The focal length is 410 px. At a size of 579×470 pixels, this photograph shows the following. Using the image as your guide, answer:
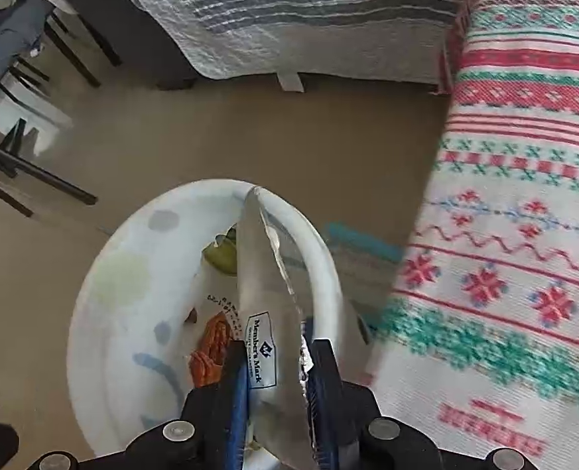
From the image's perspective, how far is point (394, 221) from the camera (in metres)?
0.52

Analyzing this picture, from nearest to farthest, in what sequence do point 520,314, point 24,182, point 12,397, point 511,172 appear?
1. point 520,314
2. point 511,172
3. point 12,397
4. point 24,182

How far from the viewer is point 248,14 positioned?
1.779 ft

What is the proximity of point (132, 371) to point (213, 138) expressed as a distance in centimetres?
57.6

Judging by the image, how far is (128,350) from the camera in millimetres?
282

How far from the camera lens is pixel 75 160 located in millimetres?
1056

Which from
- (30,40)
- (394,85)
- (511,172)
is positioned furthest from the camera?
(30,40)

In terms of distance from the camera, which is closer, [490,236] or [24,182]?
[490,236]

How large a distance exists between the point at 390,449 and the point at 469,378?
7.3 cm

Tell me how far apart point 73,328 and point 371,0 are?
18.00 inches

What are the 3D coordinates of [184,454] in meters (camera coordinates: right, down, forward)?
(-0.020, 0.042, 0.069)

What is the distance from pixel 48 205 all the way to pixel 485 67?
1.15 meters

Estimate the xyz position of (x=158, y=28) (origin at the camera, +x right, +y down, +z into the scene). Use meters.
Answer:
(-0.242, -0.388, 0.669)

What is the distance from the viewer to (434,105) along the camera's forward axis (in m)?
0.56

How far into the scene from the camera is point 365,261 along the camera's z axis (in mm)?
515

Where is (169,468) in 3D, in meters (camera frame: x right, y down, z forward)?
(-0.022, 0.043, 0.065)

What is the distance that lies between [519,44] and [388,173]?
0.38 meters

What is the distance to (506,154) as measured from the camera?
0.16 m

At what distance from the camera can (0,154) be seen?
72.7cm

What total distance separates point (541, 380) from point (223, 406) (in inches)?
4.14

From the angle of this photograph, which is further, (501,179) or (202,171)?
(202,171)

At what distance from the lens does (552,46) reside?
0.16 meters
